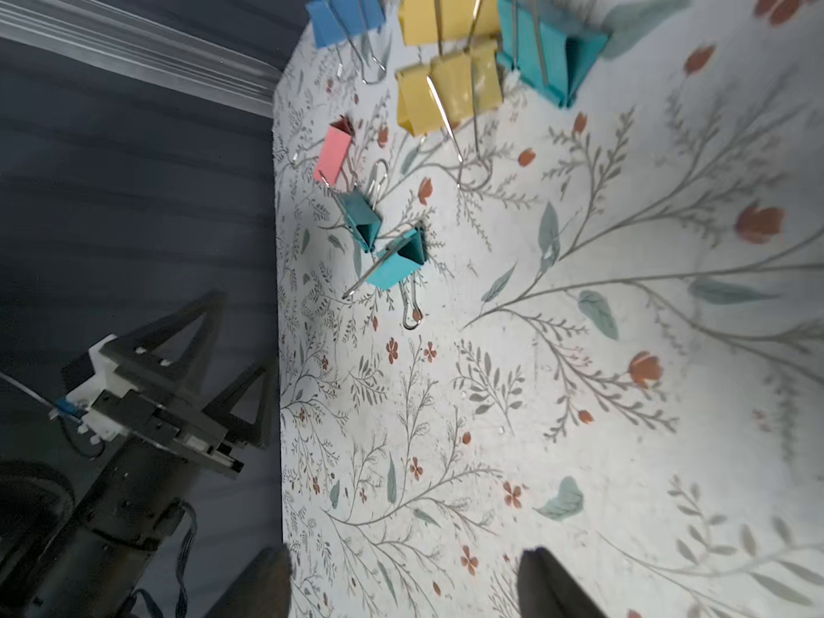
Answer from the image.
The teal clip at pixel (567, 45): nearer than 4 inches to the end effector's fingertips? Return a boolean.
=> false
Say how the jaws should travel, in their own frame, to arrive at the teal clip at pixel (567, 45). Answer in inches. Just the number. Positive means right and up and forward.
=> 2.6, 4.7, 5.4
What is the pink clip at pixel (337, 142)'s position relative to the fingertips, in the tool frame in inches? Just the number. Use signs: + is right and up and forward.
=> -2.4, 3.2, 12.0
